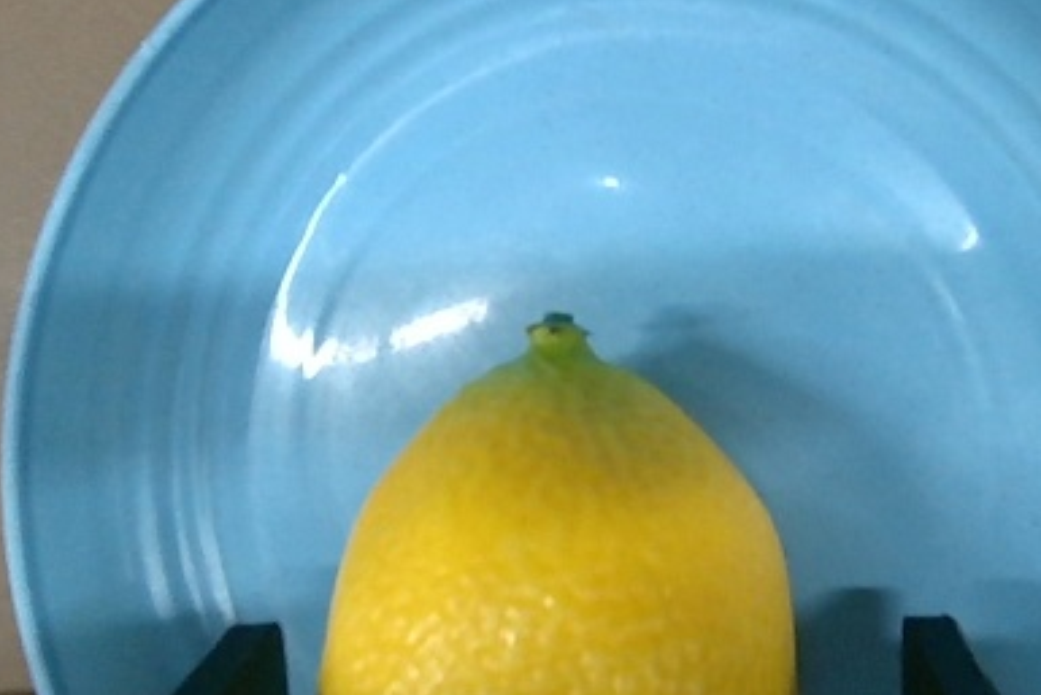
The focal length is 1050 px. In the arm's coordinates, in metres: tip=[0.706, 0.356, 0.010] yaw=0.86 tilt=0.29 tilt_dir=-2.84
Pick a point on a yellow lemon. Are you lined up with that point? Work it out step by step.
Yellow lemon: pixel (563, 628)
Where the gripper would land: (597, 634)
Error right in the picture ~ 0.013 m (as if seen from straight overhead; perspective puts the point's pixel left of the landing spot)
Error up in the picture ~ 0.017 m
Picture right, in the arm's axes = (cos(yaw), sin(yaw)) = (cos(0.86), sin(0.86)) = (0.652, 0.758)
Picture up, in the arm's axes = (-sin(yaw), cos(yaw)) = (-0.758, 0.652)
Move = error right * picture right + error up * picture up = 0.013 * (0.652, 0.758) + 0.017 * (-0.758, 0.652) = (-0.004, 0.021) m
Goal = tip + move = (0.706, 0.356) + (-0.004, 0.021) = (0.702, 0.377) m
Length of the move = sqrt((-0.004)**2 + 0.021**2) = 0.021 m
Lined up (within 0.02 m)? 0.021 >= 0.02, so no
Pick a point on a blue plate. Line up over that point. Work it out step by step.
Blue plate: pixel (1015, 277)
Where the gripper would land: (597, 634)
Error right in the picture ~ 0.064 m
Error up in the picture ~ 0.054 m
Picture right, in the arm's axes = (cos(yaw), sin(yaw)) = (cos(0.86), sin(0.86)) = (0.652, 0.758)
Picture up, in the arm's axes = (-sin(yaw), cos(yaw)) = (-0.758, 0.652)
Move = error right * picture right + error up * picture up = 0.064 * (0.652, 0.758) + 0.054 * (-0.758, 0.652) = (0.001, 0.084) m
Goal = tip + move = (0.706, 0.356) + (0.001, 0.084) = (0.707, 0.440) m
Length of the move = sqrt(0.001**2 + 0.084**2) = 0.084 m
Lined up before the move (within 0.02 m)? 0.084 >= 0.02, so no
